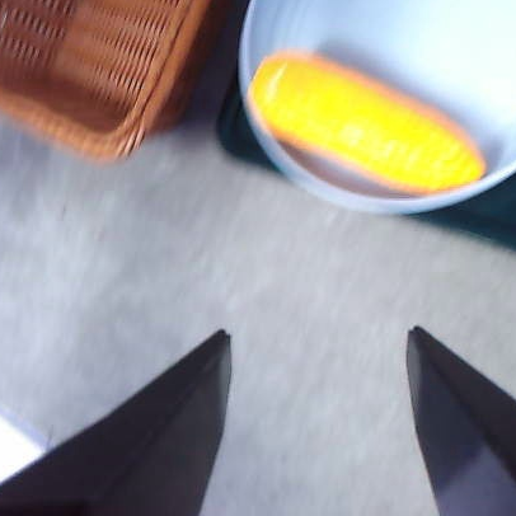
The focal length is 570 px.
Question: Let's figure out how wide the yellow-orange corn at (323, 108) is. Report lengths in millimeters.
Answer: 46 mm

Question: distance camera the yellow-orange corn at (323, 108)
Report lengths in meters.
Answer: 0.298 m

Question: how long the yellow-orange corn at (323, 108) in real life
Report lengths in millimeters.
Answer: 133 mm

